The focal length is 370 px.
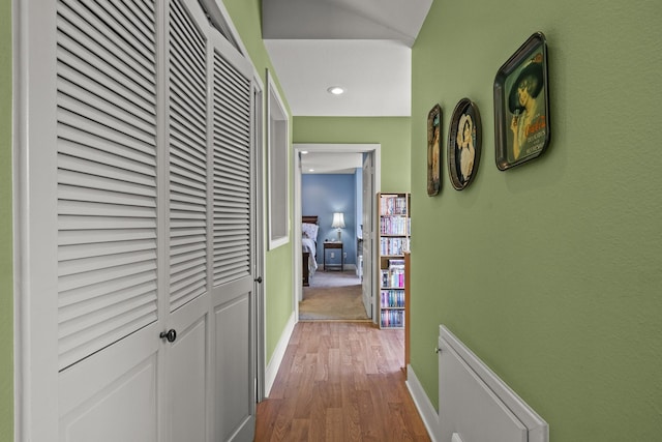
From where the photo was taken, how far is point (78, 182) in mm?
740

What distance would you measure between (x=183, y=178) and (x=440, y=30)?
5.11 feet

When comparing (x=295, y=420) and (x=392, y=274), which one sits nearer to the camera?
(x=295, y=420)

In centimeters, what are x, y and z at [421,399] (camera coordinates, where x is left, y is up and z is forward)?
(-56, -110, 229)

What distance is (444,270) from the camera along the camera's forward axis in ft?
6.22

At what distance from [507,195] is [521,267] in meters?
0.25

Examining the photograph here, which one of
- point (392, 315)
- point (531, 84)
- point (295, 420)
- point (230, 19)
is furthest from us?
point (392, 315)

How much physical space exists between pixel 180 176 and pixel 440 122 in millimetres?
1333

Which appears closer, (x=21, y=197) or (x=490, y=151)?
(x=21, y=197)

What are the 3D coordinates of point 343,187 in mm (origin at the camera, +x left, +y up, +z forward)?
(-309, 791, 8906)

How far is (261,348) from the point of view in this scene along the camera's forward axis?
2.41m

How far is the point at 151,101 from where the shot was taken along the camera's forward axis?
103 centimetres

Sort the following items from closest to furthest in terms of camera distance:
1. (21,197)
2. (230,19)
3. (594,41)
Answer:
(21,197) < (594,41) < (230,19)

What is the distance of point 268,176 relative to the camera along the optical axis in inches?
106

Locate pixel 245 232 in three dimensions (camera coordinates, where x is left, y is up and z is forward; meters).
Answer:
(0.45, -0.06, 1.98)

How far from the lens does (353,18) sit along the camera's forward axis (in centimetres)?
249

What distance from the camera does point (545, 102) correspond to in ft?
3.14

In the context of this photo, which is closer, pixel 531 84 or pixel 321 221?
pixel 531 84

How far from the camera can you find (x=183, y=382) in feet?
4.11

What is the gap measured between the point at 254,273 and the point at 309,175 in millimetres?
6819

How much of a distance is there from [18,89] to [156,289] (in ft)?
2.04

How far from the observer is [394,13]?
2.41 metres

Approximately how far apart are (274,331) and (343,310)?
199 cm
